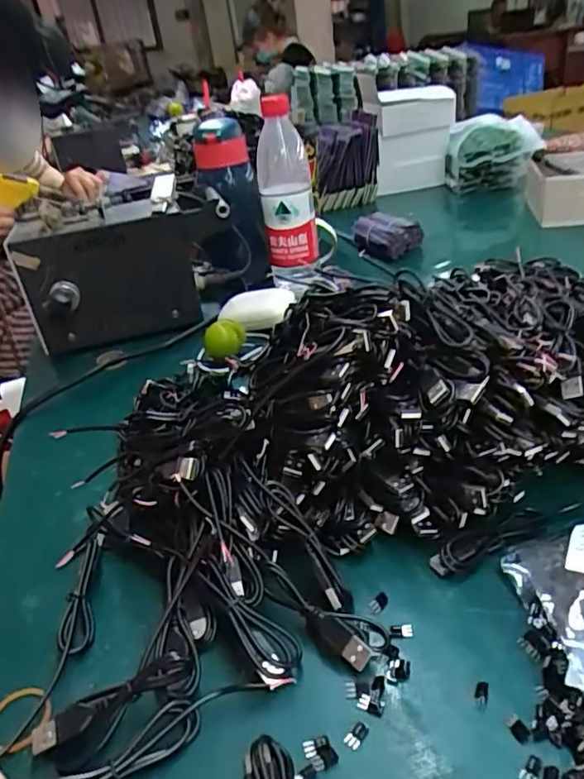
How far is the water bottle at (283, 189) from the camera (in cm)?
69.1
